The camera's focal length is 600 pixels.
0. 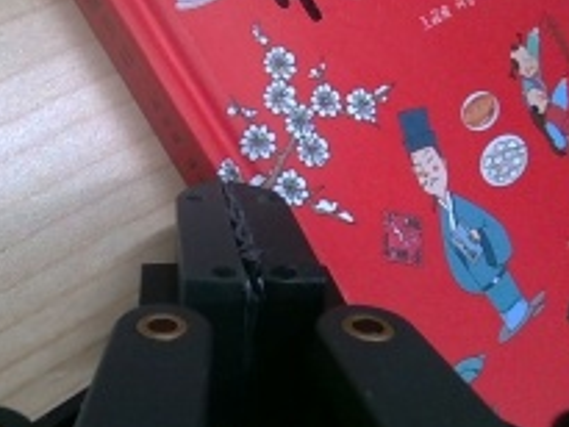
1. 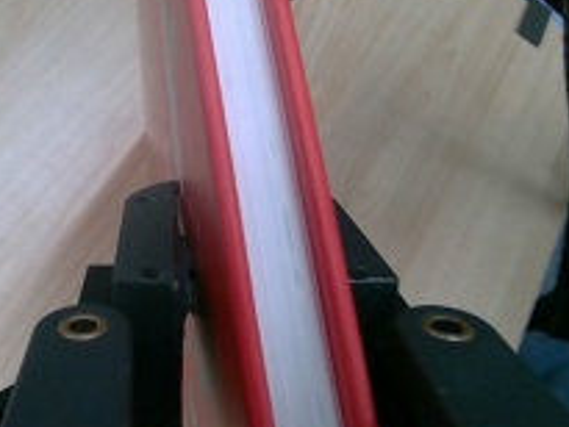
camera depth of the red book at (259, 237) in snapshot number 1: 3.1 inches
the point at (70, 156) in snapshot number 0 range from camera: 4.0 inches
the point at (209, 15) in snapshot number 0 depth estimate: 4.2 inches
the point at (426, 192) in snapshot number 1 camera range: 15.7 inches
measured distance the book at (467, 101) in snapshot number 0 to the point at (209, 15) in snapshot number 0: 2.8 inches
